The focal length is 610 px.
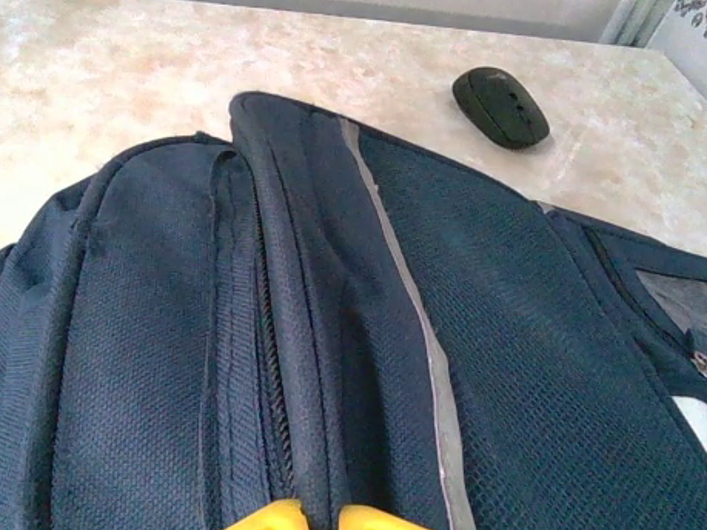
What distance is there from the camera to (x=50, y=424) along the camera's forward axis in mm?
114

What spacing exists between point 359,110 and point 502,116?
0.119 meters

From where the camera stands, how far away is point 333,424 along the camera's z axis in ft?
0.332

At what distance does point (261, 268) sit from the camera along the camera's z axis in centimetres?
13.7

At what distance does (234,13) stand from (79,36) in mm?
151

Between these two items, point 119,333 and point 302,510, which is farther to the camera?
point 119,333

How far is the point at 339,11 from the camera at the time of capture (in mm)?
697

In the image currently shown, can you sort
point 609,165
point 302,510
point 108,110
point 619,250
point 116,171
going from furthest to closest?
point 609,165, point 108,110, point 619,250, point 116,171, point 302,510

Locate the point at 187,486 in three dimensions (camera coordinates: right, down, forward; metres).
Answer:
(-0.031, 0.041, 0.108)

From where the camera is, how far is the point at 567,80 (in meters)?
0.633

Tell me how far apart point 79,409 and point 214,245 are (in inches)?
2.11

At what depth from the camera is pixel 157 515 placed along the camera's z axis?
10.5 cm

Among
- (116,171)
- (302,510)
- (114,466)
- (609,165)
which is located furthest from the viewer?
(609,165)

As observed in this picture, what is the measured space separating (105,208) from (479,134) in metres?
0.416

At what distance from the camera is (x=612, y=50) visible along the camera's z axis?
2.326 feet

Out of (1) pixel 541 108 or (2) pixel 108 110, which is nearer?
(2) pixel 108 110

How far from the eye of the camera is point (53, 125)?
42.3 cm

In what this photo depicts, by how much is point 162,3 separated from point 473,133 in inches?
12.45

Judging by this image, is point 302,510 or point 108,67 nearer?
point 302,510

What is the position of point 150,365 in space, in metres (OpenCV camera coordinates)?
(-0.043, 0.022, 0.126)

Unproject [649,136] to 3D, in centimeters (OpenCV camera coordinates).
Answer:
(27.4, -11.8, 58.8)

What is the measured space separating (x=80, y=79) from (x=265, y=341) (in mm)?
428

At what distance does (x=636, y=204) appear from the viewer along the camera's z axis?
506mm
